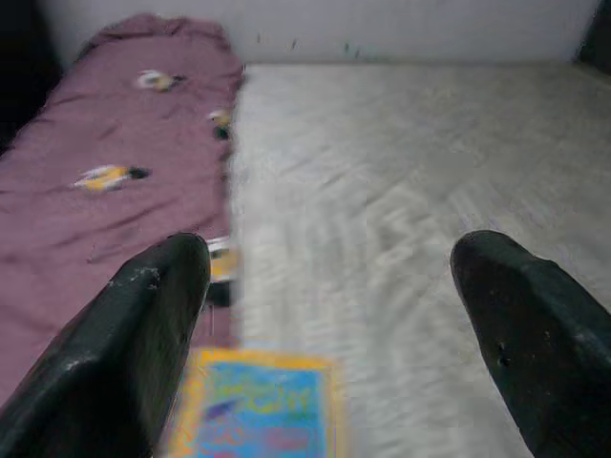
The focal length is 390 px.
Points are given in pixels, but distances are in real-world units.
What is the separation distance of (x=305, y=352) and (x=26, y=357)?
31.6 cm

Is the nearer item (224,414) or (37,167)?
(224,414)

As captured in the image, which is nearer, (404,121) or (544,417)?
(544,417)

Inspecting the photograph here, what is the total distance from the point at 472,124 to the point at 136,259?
1.062 meters

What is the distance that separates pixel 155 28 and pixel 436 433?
1.288 m

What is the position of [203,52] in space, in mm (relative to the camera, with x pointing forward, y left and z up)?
(1144, 306, 529)

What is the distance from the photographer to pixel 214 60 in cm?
112.9

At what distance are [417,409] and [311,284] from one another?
21.4 centimetres

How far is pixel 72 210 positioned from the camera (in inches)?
25.45

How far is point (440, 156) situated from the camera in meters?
0.862

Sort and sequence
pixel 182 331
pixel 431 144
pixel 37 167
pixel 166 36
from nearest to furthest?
1. pixel 182 331
2. pixel 37 167
3. pixel 431 144
4. pixel 166 36

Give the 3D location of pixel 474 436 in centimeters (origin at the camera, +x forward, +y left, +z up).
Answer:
(40.4, -17.6, -21.7)

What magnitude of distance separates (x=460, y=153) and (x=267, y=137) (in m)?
0.443

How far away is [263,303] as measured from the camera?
0.533 metres

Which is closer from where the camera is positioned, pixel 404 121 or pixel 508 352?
pixel 508 352

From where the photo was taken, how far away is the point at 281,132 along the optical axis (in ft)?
3.048

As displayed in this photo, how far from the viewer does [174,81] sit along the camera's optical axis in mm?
1071

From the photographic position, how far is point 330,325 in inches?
19.97

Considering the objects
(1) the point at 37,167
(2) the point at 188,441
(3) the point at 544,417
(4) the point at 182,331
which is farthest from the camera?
(1) the point at 37,167

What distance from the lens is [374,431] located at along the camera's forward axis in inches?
16.02

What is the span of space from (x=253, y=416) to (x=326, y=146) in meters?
0.623

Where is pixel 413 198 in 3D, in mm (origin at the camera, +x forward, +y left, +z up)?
(730, -202, 58)

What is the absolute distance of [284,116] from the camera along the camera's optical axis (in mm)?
995
